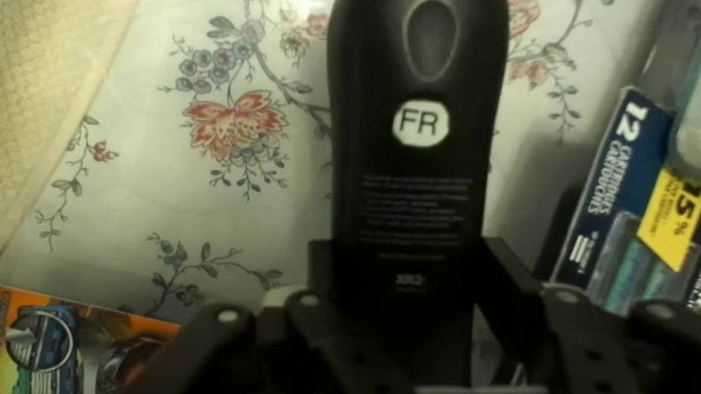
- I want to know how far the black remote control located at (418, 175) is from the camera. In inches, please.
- 5.7 in
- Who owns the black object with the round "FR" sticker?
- Can't tell from the photo
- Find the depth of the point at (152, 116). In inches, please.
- 8.1 in
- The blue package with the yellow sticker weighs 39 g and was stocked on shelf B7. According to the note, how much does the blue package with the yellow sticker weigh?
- 39 g
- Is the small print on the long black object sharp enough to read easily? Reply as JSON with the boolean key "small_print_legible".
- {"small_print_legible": false}
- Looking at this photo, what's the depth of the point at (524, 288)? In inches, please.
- 5.4 in
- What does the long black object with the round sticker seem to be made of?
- Plastic, it seems
